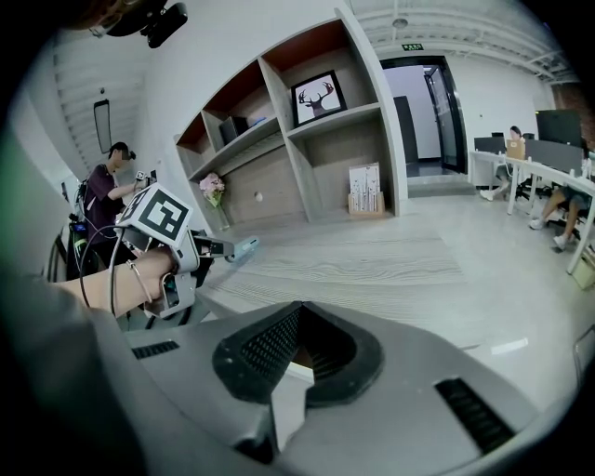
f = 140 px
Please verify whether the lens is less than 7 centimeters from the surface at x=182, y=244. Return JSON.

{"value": false}

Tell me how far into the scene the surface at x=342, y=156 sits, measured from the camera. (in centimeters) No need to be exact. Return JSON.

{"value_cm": 43}

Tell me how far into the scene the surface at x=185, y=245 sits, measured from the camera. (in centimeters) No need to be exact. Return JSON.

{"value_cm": 15}

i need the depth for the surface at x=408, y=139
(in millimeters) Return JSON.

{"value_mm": 3112}

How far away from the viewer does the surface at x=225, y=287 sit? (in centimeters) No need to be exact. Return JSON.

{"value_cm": 27}

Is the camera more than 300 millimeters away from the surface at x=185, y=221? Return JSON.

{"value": false}

